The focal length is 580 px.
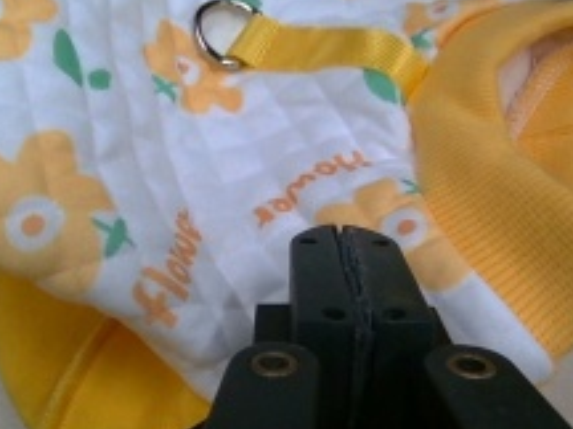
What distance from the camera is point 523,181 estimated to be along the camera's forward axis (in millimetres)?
101

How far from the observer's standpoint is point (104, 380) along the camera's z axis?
102 millimetres

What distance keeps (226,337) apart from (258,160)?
44 millimetres

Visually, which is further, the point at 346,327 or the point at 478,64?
the point at 478,64

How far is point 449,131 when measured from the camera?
0.386 feet

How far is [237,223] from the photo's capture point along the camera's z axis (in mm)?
111

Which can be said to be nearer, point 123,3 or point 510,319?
point 510,319

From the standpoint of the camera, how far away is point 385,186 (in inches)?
4.31

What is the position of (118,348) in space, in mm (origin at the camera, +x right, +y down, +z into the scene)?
(-31, 25, 106)

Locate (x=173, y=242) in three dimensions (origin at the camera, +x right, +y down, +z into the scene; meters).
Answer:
(-0.020, 0.005, 0.102)

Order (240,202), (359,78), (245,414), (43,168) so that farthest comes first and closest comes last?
(359,78) > (240,202) > (43,168) > (245,414)

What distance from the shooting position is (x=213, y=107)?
141 mm

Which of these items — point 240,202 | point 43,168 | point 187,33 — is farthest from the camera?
point 187,33

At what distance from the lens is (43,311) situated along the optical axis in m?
0.111

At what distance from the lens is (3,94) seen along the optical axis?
93 mm

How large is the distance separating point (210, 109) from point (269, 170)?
2.8cm

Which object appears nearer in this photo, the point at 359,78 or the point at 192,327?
the point at 192,327

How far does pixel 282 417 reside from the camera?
0.060 metres

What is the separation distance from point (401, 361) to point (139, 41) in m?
0.104

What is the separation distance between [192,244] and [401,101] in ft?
0.198

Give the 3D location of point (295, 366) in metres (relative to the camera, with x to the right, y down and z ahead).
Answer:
(0.001, 0.018, 0.069)

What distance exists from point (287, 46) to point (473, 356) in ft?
0.355
